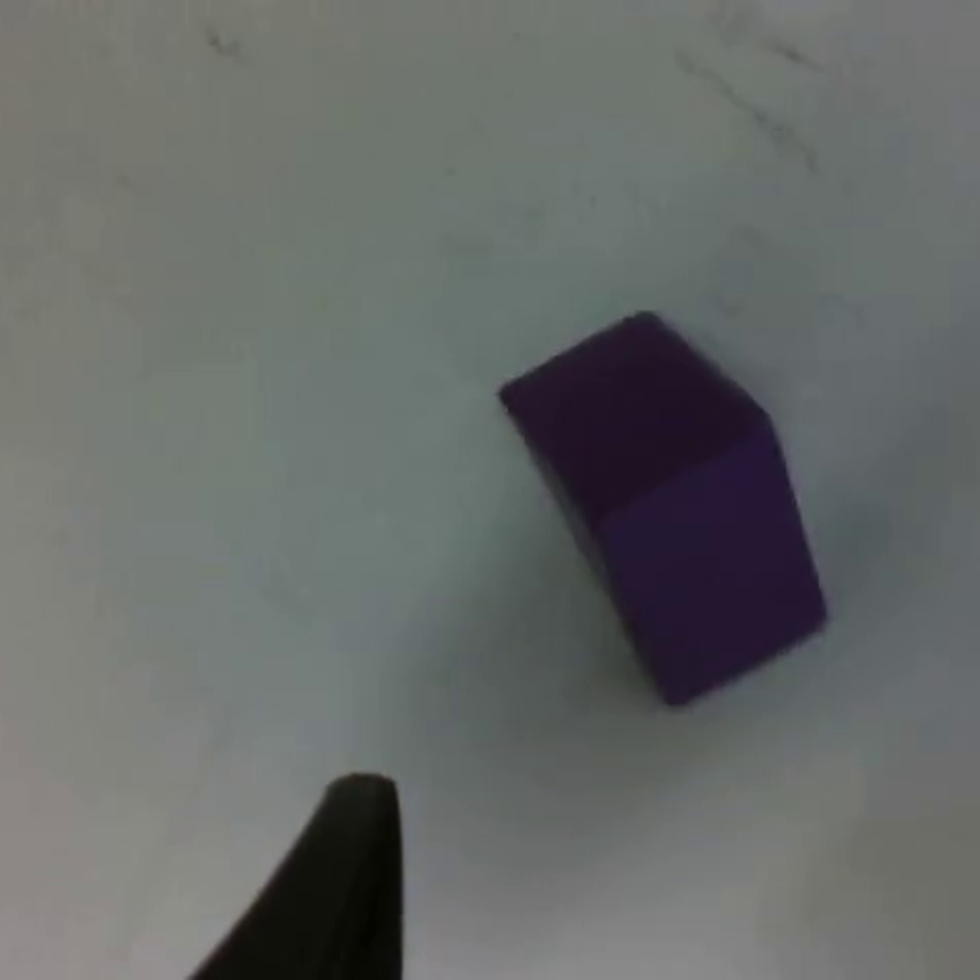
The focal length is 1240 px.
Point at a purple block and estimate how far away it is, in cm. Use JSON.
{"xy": [660, 460], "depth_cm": 17.2}
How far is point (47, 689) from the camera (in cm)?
20.0
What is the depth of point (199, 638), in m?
0.200
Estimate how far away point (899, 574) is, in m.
0.198
